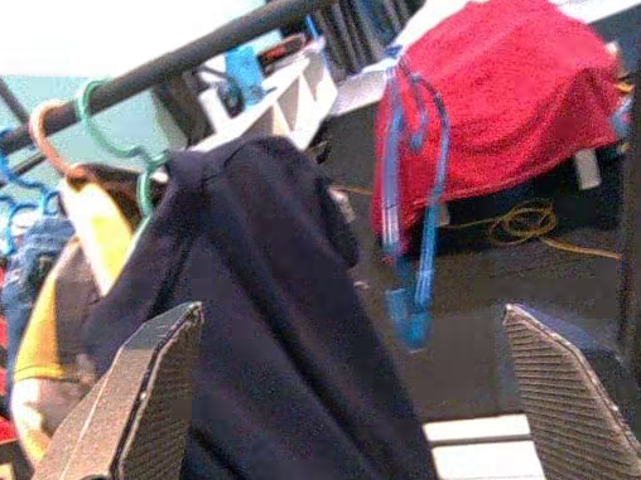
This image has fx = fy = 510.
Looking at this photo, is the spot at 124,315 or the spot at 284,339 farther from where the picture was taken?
spot at 284,339
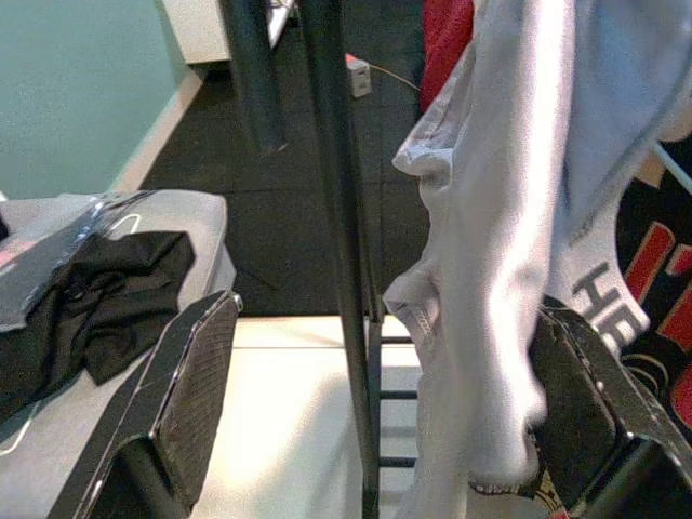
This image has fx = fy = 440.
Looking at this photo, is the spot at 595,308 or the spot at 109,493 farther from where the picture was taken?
spot at 595,308
